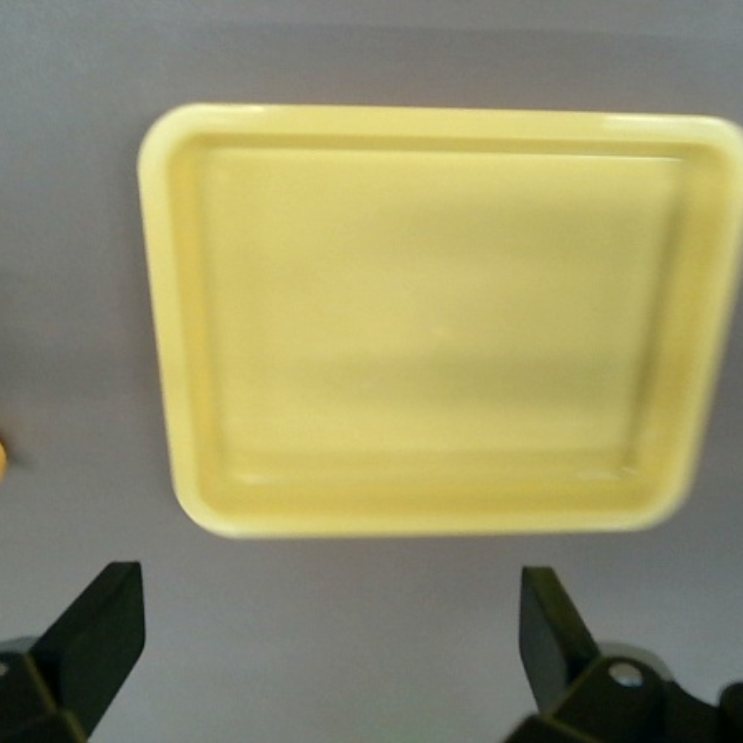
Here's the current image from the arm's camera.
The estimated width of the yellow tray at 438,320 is 335 mm.
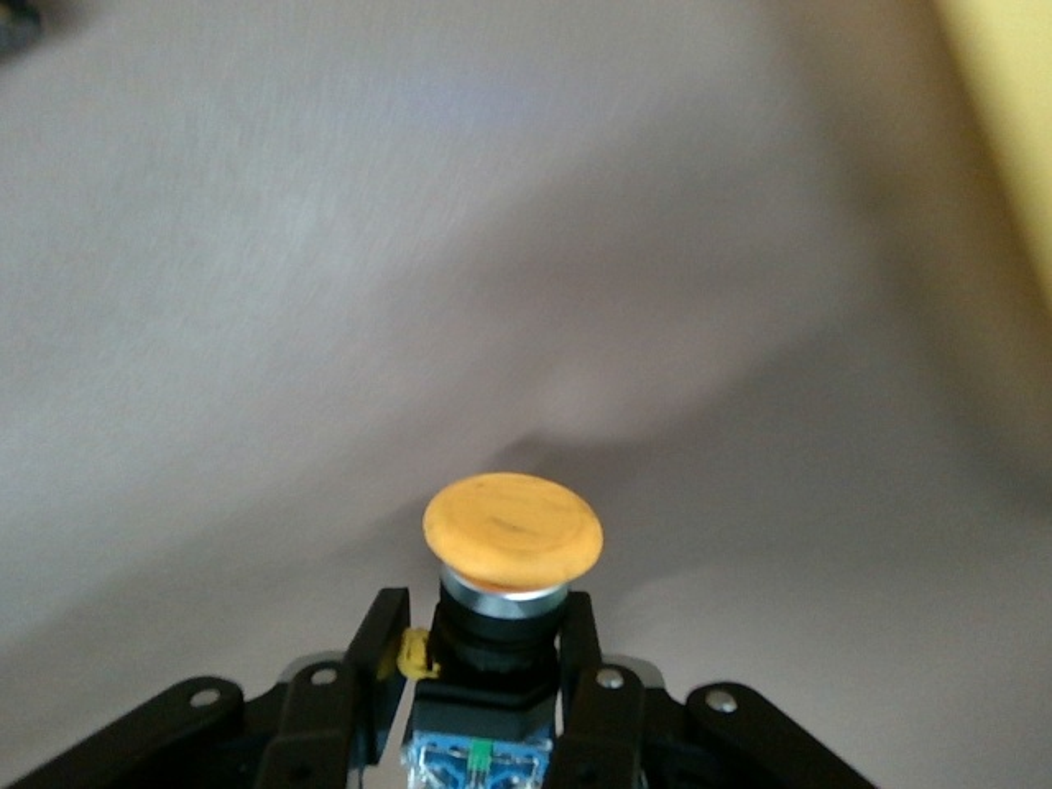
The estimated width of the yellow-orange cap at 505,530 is 38 mm.
